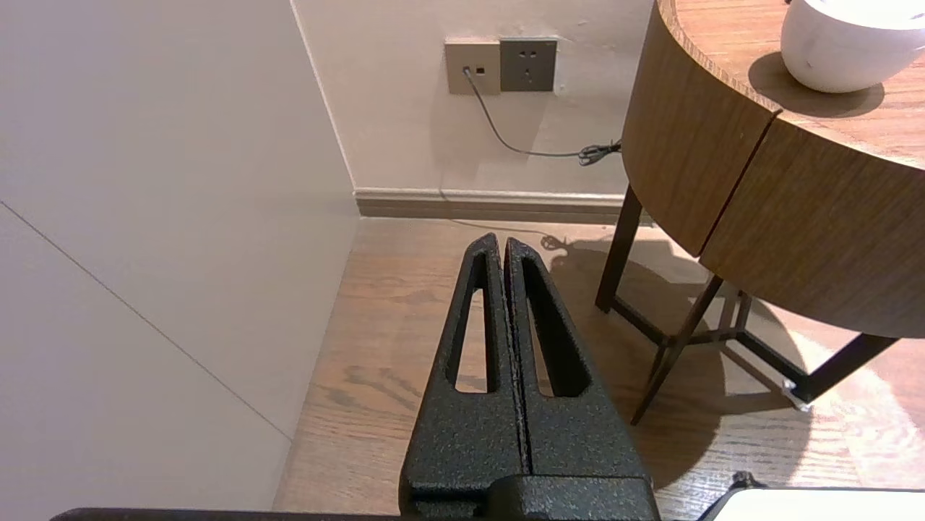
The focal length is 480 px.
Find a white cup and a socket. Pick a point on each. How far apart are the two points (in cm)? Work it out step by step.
White cup: pixel (853, 40), depth ≈ 27.1 cm
Socket: pixel (528, 53), depth ≈ 71.0 cm
Gap across the image ≈ 23.1 cm
Depth gap = 71.0 − 27.1 = 43.9 cm
Straight-line distance = √(gap across the image² + depth gap²) = √(23.1² + 43.9²) = 49.6 cm
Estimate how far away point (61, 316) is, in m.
0.369
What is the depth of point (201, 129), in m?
0.518
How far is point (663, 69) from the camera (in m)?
0.375
